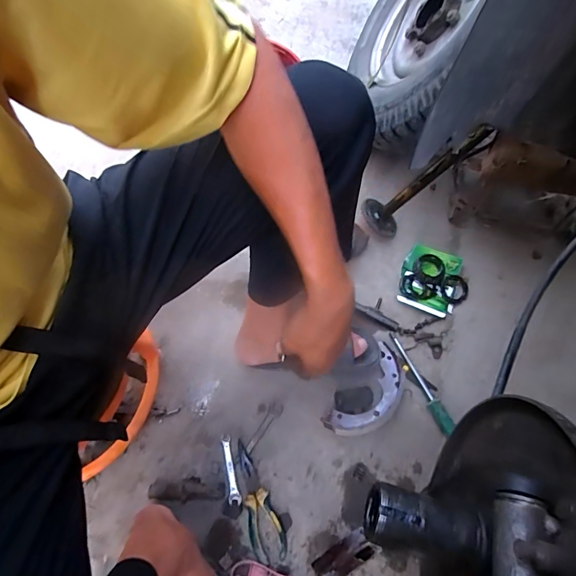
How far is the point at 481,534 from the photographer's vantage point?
28.8 cm

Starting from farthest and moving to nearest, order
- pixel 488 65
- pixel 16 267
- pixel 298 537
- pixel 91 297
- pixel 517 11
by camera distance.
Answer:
pixel 298 537, pixel 91 297, pixel 16 267, pixel 488 65, pixel 517 11

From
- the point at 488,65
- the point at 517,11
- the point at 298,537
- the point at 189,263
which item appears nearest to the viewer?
the point at 517,11

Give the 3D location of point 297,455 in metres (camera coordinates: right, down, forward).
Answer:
(0.018, 0.305, 0.709)

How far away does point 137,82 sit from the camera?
0.257 m

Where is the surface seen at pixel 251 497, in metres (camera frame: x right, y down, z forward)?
(-0.063, 0.357, 0.663)

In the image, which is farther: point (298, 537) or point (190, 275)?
point (298, 537)

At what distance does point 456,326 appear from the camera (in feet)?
2.677

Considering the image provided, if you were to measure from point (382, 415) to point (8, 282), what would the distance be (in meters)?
0.602

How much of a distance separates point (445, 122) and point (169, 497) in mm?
691

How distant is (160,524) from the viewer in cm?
57.1

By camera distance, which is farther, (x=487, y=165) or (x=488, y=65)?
(x=487, y=165)

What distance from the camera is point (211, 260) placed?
521mm

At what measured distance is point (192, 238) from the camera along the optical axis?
49.9 centimetres

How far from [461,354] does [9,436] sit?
74.0 cm

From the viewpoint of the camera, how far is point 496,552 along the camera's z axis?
24.1 cm

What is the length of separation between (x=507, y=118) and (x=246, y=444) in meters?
0.636

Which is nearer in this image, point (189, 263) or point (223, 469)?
point (189, 263)

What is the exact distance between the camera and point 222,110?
312 millimetres

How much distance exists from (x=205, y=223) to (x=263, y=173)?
0.168m

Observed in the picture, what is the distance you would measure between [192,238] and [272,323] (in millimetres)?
248

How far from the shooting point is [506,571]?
0.758 ft

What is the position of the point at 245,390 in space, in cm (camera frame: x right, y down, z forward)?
(-8.2, 20.0, 75.8)
